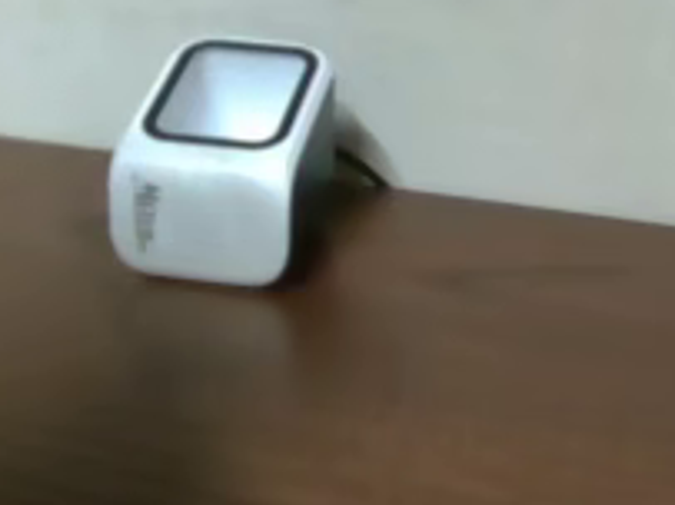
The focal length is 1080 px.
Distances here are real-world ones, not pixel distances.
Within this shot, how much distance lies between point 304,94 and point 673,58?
0.192m

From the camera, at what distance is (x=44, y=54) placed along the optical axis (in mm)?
684

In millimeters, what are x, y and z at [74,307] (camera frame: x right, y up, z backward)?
(-117, -26, -517)

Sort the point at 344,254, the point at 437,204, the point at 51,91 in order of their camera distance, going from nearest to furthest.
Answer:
1. the point at 344,254
2. the point at 437,204
3. the point at 51,91

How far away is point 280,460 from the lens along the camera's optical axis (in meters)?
0.406

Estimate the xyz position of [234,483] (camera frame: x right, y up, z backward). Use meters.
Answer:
(-0.036, -0.084, -0.394)

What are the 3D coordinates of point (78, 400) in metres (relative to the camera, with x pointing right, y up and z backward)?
(-0.101, -0.060, -0.447)

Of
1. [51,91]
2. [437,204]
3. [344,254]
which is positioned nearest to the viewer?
[344,254]

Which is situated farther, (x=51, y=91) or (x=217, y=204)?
(x=51, y=91)

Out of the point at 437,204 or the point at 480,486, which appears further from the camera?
the point at 437,204

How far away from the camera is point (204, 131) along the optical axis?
53.4 centimetres

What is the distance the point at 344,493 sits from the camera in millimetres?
387

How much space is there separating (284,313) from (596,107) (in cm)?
20.9

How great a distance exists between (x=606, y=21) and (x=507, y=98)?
6.9 centimetres

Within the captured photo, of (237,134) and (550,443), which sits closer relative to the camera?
(550,443)

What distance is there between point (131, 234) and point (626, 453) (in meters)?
0.258

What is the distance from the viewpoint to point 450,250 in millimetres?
563

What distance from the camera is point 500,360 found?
466 millimetres

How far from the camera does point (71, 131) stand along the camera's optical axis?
2.294 feet

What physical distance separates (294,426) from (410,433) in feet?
0.149

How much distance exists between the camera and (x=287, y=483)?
0.393 m

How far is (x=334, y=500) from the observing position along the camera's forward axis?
1.258 feet

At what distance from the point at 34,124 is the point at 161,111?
0.187 meters
